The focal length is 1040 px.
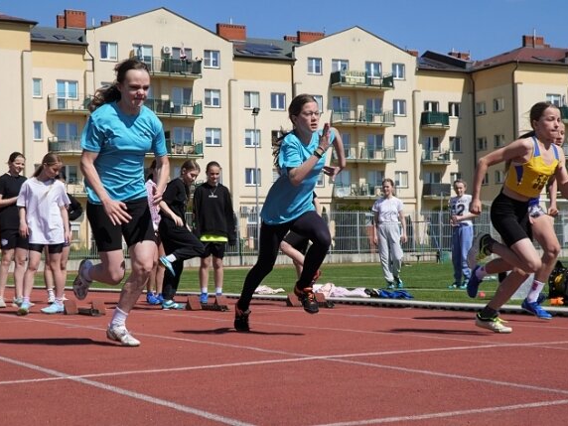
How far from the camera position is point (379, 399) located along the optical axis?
5574mm

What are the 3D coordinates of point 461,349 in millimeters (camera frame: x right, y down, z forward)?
(1380, 1059, 8134)

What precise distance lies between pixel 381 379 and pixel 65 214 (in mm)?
8177

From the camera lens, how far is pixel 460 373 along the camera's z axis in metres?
6.59

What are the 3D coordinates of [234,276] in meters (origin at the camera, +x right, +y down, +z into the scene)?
(-1.37, 1.77, 29.01)

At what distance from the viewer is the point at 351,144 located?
79.8m

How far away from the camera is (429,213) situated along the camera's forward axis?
48.8 meters

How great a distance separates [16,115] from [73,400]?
62.6 metres

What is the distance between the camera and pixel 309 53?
3039 inches

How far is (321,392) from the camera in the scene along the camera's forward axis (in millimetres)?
5810

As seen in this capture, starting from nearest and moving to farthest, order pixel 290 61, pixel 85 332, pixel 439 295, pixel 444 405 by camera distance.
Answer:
1. pixel 444 405
2. pixel 85 332
3. pixel 439 295
4. pixel 290 61

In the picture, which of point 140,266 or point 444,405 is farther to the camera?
point 140,266

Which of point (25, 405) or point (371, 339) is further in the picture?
point (371, 339)

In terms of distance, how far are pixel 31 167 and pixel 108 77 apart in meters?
8.72

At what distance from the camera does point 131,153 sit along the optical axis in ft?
28.0

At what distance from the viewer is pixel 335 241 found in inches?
1868

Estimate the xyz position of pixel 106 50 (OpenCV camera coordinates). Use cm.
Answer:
(-1185, -1088, 6968)

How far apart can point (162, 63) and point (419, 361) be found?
216ft

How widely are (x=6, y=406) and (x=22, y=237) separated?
856 centimetres

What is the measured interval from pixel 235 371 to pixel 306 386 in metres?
0.81

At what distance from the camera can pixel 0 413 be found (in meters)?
5.25

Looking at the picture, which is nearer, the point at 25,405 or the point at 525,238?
the point at 25,405

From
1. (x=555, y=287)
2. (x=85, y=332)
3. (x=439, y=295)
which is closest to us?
(x=85, y=332)
